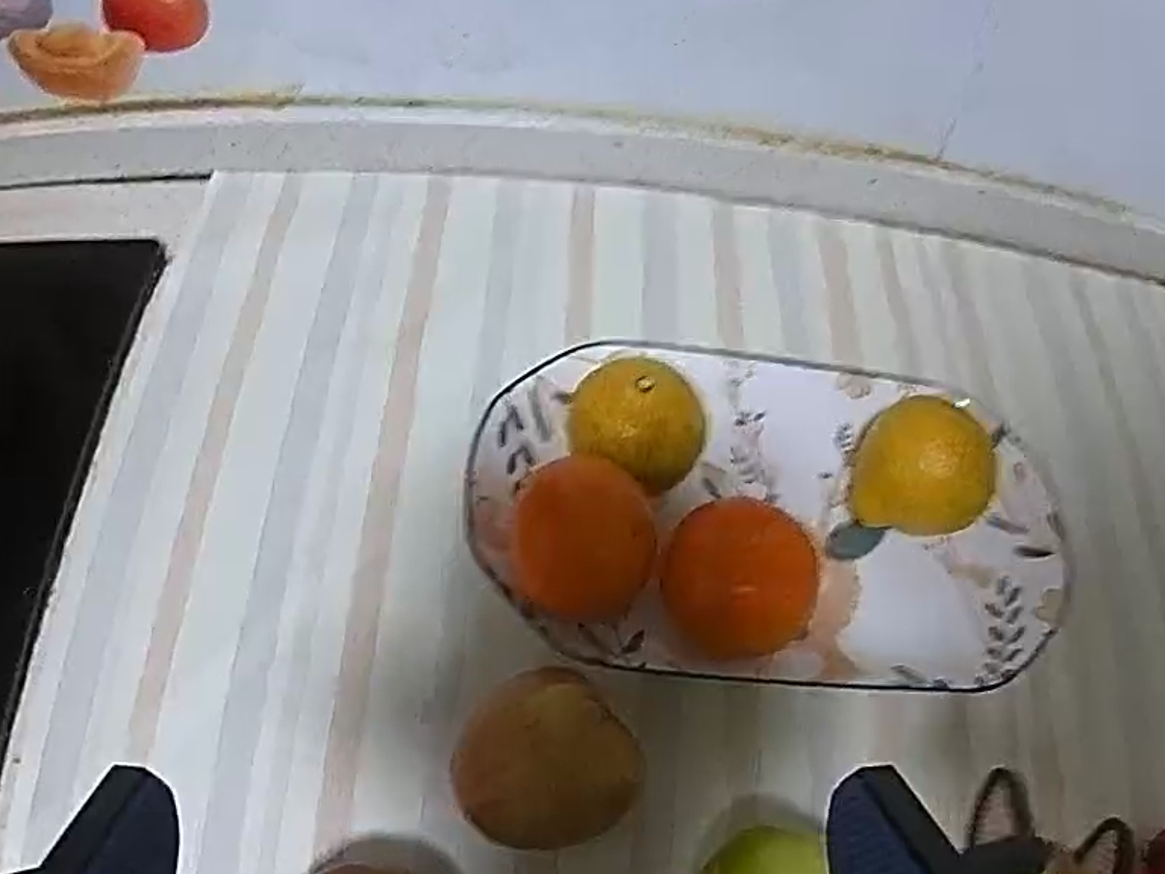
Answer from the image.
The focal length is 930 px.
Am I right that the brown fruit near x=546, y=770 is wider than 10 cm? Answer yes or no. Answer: no
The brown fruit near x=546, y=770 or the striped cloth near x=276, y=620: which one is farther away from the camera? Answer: I think the striped cloth.
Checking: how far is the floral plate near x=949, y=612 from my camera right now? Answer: 379 mm or so.
